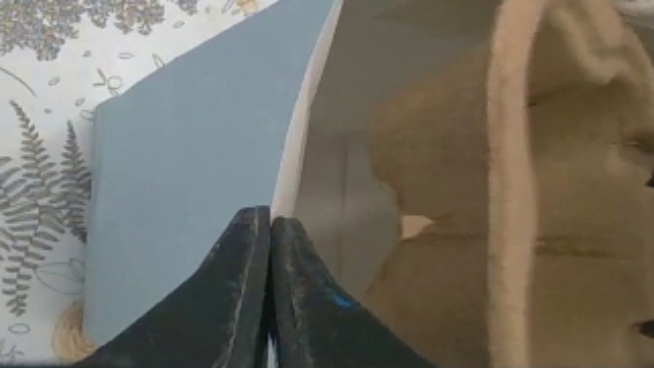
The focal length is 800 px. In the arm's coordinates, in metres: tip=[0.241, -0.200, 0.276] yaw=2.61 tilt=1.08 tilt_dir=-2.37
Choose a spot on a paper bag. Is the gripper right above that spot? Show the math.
Paper bag: pixel (191, 171)
Spot straight below the gripper: (39, 241)
Error right in the picture ≈ 0.019 m
Error up in the picture ≈ 0.021 m
Picture right, in the arm's axes = (cos(yaw), sin(yaw)) = (cos(2.61), sin(2.61)) = (-0.862, 0.507)
Picture up, in the arm's axes = (-sin(yaw), cos(yaw)) = (-0.507, -0.862)
Move = error right × picture right + error up × picture up = 0.019 × (-0.862, 0.507) + 0.021 × (-0.507, -0.862) = (-0.027, -0.008) m
New position = tip + move = (0.241, -0.200) + (-0.027, -0.008) = (0.214, -0.208) m
Distance to move = √((-0.027)² + (-0.008)²) = 0.028 m
Lined up (within 0.02 m)? 0.028 ≥ 0.02, so no
